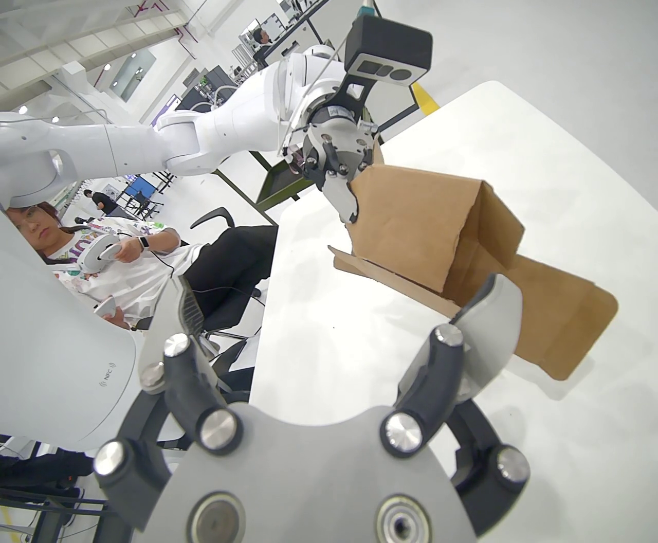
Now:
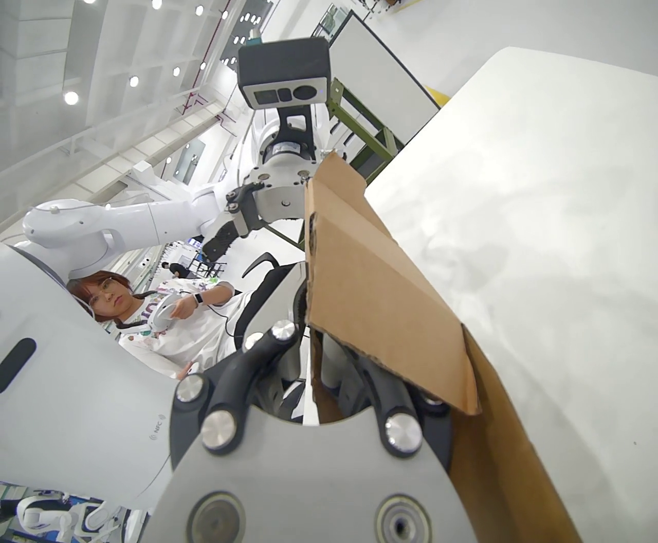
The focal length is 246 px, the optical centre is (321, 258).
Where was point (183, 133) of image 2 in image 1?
[131, 40]
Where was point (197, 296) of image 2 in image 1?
[143, 241]
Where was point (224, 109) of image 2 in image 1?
[186, 23]
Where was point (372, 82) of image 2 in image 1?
hidden
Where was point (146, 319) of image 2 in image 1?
[75, 257]
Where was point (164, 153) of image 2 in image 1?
[104, 58]
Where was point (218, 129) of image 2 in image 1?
[174, 45]
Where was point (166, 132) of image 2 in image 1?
[111, 34]
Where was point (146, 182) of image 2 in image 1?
[76, 89]
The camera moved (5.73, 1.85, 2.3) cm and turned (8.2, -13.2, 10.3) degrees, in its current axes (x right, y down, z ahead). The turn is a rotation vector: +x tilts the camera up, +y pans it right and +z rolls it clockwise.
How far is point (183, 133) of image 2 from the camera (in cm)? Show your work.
Same point in image 1: (131, 40)
Lens distortion: too large to triangulate
Estimated depth: about 554.9 cm
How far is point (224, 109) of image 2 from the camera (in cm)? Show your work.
Same point in image 1: (186, 23)
Lens distortion: too large to triangulate
Estimated depth: about 577.8 cm
